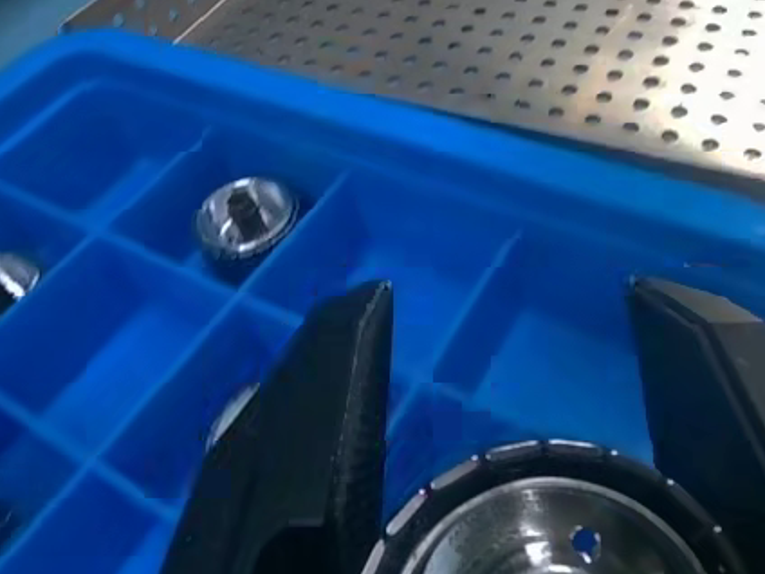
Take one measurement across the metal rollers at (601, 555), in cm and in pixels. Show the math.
True size ~ 3.5 cm
Edges: (370, 555), (735, 555)
Size in pixels = 735 - 370 = 365 px
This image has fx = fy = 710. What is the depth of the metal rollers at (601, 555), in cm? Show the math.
Depth = focal length * true size / size in pixels = 710 * 3.5 / 365 = 6.8 cm
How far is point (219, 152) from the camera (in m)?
0.22
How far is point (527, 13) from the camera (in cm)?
32.9
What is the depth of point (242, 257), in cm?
20.5
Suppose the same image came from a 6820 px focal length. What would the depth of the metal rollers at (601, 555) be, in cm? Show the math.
Depth = focal length * true size / size in pixels = 6820 * 3.5 / 365 = 65.4 cm
